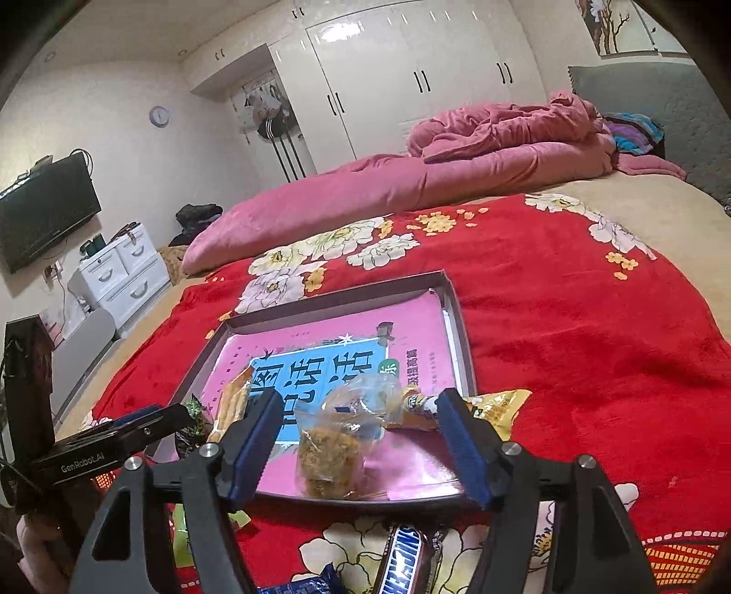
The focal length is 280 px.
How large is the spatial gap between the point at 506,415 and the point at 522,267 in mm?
227

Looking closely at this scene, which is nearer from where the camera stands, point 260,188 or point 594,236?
point 594,236

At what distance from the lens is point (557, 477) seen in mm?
61

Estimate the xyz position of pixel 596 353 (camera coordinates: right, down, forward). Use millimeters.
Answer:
(186, 26, 164)

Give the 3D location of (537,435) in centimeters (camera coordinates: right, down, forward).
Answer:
(11.5, 7.6, 14.8)

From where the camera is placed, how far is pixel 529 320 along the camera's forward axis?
0.217 meters

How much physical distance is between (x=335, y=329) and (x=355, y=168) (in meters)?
0.703

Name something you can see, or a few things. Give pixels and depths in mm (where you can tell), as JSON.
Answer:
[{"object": "blue packet", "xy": [302, 587]}, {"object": "yellow packet", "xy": [498, 407], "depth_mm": 116}]

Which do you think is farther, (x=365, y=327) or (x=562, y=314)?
(x=365, y=327)

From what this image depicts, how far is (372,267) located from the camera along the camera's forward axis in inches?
14.92

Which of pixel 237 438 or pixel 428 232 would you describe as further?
pixel 428 232

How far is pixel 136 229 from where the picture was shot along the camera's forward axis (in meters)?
1.214

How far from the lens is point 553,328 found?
0.652 ft

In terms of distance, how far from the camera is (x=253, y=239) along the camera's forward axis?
0.656m

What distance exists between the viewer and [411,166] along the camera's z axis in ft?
2.000

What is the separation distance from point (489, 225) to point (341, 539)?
0.424 metres

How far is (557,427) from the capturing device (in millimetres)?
147

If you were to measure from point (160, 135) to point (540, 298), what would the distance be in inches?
116.15
